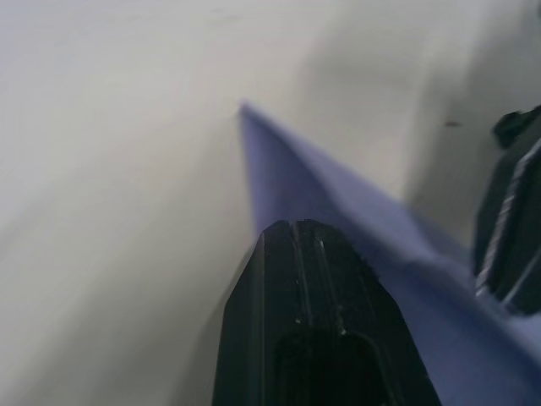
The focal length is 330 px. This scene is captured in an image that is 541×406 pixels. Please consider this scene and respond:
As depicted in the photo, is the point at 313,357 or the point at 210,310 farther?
the point at 210,310

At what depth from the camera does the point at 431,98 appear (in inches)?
5.60

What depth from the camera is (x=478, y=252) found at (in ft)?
0.23

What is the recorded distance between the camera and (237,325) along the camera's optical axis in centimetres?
6.1

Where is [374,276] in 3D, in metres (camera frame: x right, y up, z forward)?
(0.021, -0.015, 0.067)

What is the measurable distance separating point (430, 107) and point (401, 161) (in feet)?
0.12

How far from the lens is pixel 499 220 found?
0.07 meters

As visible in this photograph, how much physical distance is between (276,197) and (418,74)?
10.0 centimetres

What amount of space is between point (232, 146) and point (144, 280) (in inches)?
2.01

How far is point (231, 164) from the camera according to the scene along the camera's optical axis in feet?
0.36

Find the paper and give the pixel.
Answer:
(338, 195)

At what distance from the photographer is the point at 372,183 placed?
112 millimetres

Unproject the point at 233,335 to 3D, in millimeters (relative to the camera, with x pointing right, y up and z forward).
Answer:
(-7, -24, 60)

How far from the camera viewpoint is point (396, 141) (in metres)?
0.13

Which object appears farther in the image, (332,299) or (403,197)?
(403,197)

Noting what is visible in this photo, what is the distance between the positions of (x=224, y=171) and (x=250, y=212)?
18 mm

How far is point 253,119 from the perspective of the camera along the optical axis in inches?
4.71
